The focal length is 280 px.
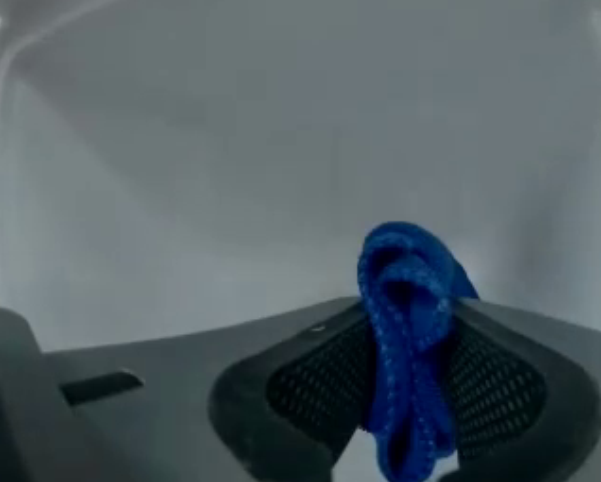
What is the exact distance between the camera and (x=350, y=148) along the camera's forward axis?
0.211m

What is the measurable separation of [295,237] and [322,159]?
64 millimetres

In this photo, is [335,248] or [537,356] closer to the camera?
[537,356]

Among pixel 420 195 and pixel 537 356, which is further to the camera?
pixel 420 195

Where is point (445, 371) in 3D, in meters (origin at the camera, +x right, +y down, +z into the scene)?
(0.050, 0.053, 0.101)

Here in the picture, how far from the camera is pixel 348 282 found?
0.763 ft

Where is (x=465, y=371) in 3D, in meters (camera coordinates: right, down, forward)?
(0.050, 0.047, 0.086)

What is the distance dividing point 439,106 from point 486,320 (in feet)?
0.533

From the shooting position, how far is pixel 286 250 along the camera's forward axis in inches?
9.41

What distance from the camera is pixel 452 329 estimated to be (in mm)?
90

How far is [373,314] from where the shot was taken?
99mm

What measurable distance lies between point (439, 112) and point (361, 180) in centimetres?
8.0

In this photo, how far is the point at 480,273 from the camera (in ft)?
0.604

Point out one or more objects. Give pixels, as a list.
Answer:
- bunched blue cloth (412, 339)
- water dispenser cabinet (324, 91)

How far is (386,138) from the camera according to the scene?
0.201 meters

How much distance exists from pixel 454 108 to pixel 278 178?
0.146m

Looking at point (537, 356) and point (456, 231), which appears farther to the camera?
point (456, 231)

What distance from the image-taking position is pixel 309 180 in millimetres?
224
